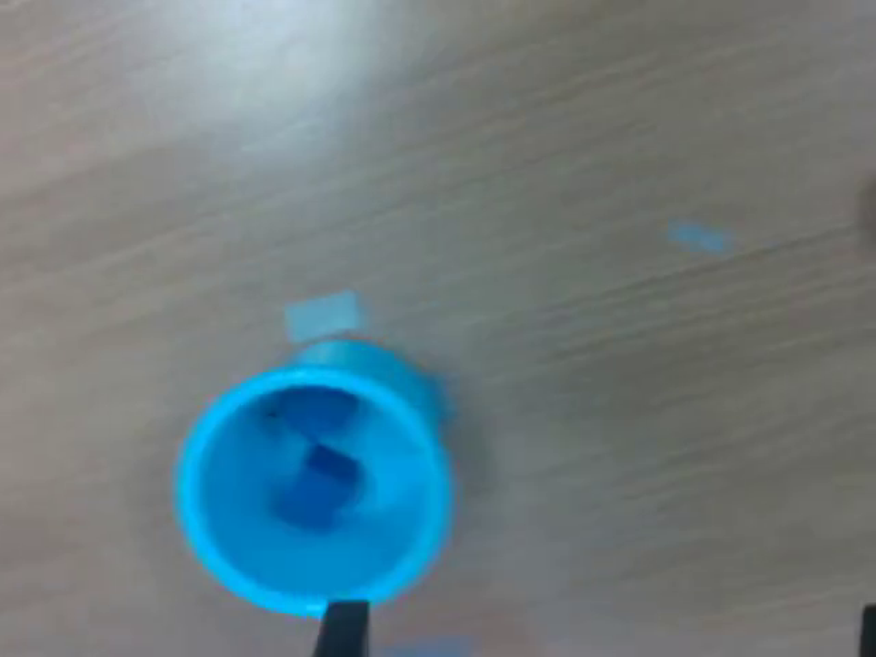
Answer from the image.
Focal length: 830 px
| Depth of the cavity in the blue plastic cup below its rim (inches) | 3 in |
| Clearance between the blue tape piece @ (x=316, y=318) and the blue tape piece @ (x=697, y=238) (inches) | 5 in |
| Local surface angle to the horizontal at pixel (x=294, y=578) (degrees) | 89° |
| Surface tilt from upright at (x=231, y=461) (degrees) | 8° |
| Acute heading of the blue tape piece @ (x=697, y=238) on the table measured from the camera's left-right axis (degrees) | 14° |
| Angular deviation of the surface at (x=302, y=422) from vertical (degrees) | 88° |
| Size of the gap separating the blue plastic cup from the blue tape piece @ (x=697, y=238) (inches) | 5 in |
